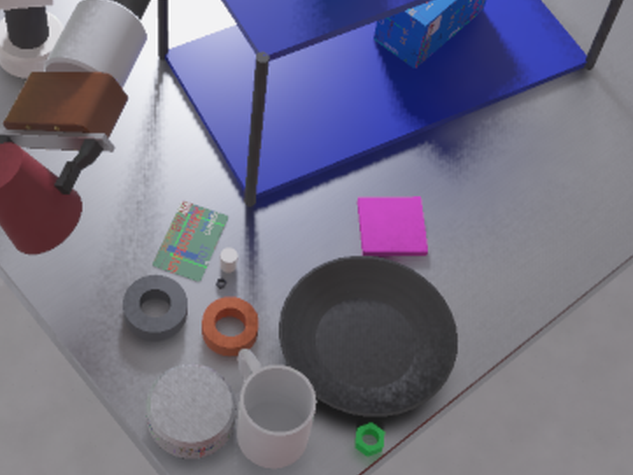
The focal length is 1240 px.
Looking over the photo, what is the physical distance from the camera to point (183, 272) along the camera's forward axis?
127.7 cm

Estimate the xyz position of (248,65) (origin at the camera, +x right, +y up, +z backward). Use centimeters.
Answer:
(-7.7, 19.6, -141.2)

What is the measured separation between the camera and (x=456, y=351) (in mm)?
1235

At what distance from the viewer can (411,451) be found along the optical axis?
2.058 metres

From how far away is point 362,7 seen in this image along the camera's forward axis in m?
1.162

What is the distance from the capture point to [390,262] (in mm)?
1280

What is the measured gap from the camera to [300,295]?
1.256m

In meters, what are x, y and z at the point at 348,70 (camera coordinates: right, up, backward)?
(0.036, 0.190, -1.421)

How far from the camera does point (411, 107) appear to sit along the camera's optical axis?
1.401m

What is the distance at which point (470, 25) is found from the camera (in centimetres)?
147.1

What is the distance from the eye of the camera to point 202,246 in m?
1.295
